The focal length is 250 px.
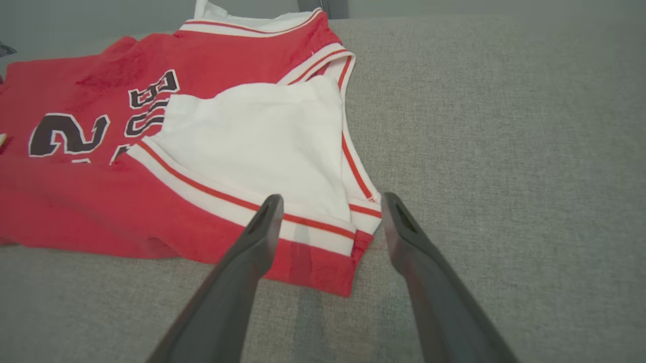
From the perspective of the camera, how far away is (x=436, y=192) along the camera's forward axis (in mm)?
147

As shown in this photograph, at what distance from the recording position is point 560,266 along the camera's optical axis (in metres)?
0.12

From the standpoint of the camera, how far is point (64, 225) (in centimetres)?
16.9

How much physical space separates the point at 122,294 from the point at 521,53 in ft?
1.08

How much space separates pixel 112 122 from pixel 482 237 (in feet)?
0.97

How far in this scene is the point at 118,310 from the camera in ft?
0.48

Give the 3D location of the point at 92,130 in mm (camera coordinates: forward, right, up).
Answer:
(212, -203, 45)

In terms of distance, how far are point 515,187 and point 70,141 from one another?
34.5 centimetres

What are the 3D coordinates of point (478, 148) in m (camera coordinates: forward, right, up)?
(0.157, 0.099, 0.021)

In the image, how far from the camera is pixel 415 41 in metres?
0.21

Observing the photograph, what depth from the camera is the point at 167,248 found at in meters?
0.15

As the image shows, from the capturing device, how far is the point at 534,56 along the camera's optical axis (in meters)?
0.19

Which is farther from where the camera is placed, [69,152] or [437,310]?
[69,152]

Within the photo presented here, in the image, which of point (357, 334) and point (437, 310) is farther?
point (357, 334)

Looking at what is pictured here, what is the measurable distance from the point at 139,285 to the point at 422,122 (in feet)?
0.69

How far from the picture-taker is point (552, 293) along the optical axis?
0.393ft

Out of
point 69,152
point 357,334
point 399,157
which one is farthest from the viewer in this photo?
point 69,152

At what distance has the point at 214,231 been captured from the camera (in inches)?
5.54

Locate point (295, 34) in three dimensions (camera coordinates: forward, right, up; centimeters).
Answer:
(20.6, -2.2, 12.4)

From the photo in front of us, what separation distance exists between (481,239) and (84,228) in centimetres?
25.1

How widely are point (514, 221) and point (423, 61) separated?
0.14 m

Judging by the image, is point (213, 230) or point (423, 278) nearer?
point (423, 278)

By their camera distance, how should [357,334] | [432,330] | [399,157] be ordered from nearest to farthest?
1. [432,330]
2. [357,334]
3. [399,157]
